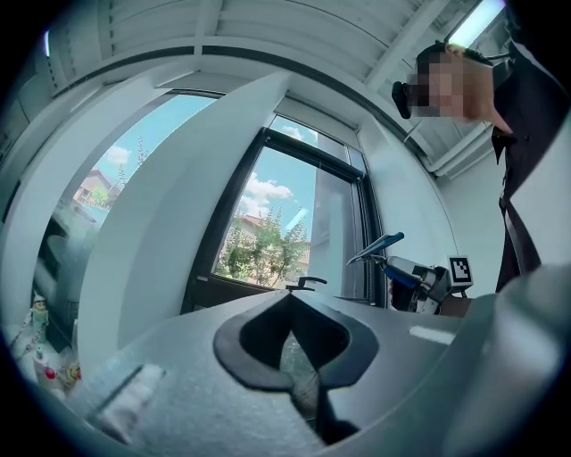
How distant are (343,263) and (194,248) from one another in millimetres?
744

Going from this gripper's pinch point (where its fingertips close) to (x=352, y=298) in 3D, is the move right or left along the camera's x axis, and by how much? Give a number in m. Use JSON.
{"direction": "right", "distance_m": 0.295}

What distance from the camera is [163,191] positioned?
0.185 m

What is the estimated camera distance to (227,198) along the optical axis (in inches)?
18.04

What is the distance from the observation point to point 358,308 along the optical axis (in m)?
0.073

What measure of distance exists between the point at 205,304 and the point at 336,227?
29.66 inches

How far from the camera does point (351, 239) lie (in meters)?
0.760

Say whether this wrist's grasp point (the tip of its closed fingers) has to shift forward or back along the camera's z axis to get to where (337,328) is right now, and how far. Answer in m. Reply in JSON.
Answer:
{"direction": "back", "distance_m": 0.051}

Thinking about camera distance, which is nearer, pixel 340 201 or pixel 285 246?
pixel 285 246

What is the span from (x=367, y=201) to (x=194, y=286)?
0.922 meters

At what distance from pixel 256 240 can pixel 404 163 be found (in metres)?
0.981

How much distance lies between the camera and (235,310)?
0.238ft

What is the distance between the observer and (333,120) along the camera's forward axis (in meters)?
1.013

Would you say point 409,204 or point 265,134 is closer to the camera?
point 409,204

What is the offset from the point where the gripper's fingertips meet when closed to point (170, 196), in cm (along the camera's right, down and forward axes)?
(-23.1, -10.8, 9.6)

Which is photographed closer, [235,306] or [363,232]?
[235,306]

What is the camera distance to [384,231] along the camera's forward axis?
0.624 m

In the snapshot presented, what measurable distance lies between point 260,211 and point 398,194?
0.726m

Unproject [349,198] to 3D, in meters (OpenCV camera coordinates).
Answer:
(0.438, -0.195, 0.909)

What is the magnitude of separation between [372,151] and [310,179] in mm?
564

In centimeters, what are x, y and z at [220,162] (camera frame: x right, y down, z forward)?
(-20.6, -19.5, 36.5)

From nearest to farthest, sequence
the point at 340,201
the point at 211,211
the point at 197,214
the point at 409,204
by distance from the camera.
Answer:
the point at 197,214 → the point at 211,211 → the point at 409,204 → the point at 340,201

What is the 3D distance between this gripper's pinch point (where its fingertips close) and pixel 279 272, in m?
0.517

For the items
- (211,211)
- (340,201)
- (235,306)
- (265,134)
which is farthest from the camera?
(340,201)

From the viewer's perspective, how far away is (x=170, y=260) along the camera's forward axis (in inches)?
9.31

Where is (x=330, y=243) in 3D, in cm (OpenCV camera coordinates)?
(24.4, 10.1, 75.1)

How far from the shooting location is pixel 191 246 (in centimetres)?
32.0
